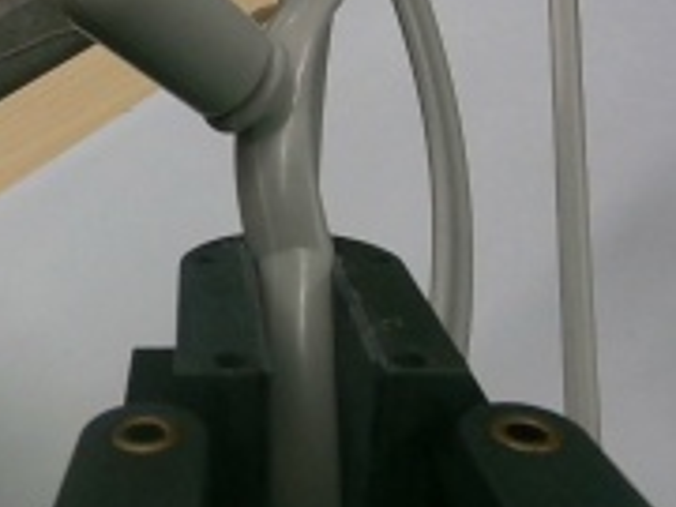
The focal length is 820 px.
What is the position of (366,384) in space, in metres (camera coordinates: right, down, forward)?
(0.002, 0.013, 0.082)

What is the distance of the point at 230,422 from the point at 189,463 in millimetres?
12

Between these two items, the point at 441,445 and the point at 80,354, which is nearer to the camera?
the point at 441,445

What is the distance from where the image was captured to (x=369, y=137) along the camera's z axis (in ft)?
1.575

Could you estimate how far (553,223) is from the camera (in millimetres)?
440

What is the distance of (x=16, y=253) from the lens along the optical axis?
1.369 feet

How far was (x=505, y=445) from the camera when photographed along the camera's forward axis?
0.073 meters

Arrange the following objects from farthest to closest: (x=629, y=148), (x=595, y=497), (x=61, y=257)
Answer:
1. (x=629, y=148)
2. (x=61, y=257)
3. (x=595, y=497)

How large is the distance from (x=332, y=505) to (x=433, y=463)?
0.015m

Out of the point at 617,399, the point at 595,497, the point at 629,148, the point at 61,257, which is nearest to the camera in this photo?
the point at 595,497

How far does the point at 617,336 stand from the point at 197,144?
9.64 inches

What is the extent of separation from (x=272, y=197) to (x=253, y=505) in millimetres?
38

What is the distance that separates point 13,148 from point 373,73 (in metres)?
0.232

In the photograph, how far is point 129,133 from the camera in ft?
1.566

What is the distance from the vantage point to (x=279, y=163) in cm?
10.2

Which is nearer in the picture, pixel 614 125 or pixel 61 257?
pixel 61 257

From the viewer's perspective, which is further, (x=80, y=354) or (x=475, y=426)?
(x=80, y=354)

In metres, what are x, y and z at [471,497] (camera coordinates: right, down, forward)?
(0.011, 0.020, 0.071)

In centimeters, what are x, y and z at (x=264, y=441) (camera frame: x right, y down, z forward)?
(-0.7, 1.9, 8.1)

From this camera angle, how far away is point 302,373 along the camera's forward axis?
0.304 feet

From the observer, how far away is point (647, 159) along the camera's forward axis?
1.551ft

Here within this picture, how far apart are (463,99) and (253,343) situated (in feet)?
1.435

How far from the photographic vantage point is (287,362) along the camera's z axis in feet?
0.307
